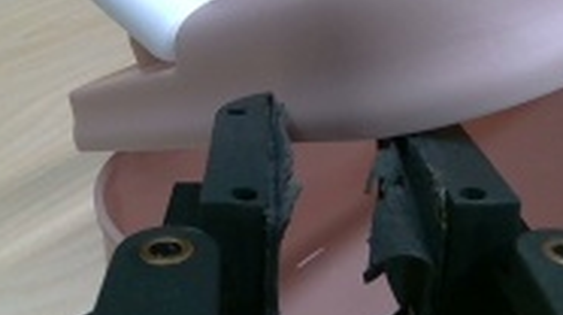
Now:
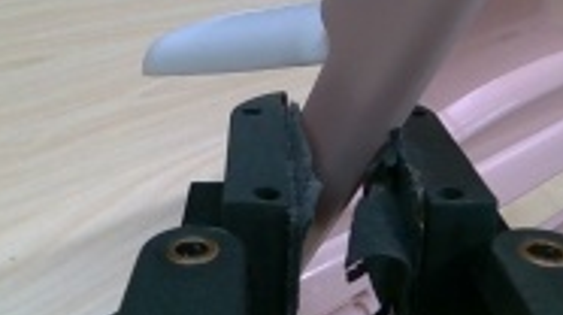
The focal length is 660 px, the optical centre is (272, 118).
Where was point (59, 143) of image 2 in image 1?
out of view
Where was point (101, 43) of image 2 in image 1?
out of view
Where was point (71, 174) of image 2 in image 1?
out of view
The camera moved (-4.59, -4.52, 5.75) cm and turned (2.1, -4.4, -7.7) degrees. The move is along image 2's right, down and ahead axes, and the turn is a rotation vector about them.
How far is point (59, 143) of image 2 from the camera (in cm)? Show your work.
In image 1: out of view, so can't triangulate
Depth ≈ 35.8 cm
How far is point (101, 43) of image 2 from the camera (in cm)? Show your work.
In image 1: out of view, so can't triangulate
Depth ≈ 43.0 cm
